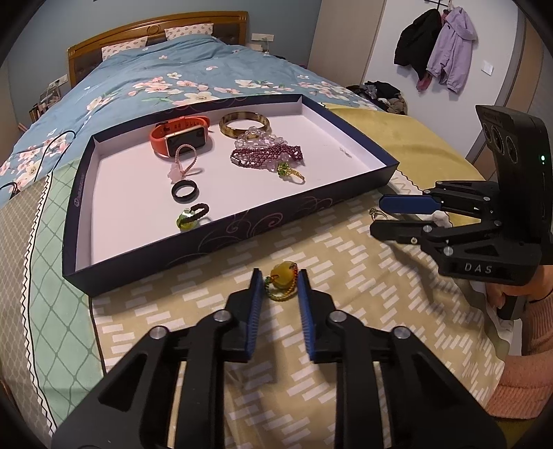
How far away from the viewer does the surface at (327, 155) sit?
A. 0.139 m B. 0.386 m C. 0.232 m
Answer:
C
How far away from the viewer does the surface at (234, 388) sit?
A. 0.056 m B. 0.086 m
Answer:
B
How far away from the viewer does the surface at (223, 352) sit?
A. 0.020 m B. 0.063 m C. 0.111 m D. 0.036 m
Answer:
B
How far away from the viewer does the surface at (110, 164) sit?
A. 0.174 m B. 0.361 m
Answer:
A
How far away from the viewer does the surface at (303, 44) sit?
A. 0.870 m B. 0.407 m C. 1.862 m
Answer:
C
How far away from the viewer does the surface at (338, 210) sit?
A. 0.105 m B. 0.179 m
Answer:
B
